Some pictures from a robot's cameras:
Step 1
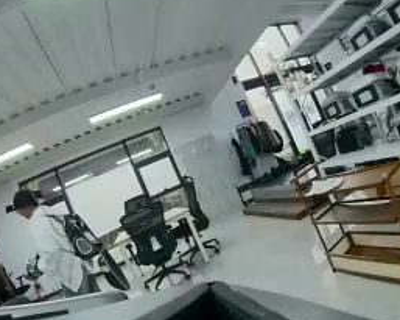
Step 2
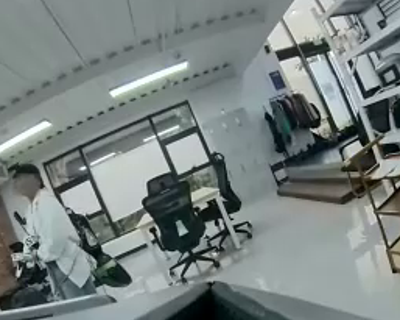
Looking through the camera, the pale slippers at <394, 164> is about 0.98 m away.
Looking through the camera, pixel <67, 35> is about 2.16 m away.
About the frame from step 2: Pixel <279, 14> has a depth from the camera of 3.03 m.
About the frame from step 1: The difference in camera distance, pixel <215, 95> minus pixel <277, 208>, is 1.68 m.
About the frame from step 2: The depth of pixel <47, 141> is 4.57 m.
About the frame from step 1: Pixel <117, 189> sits 5.12 m from the camera.
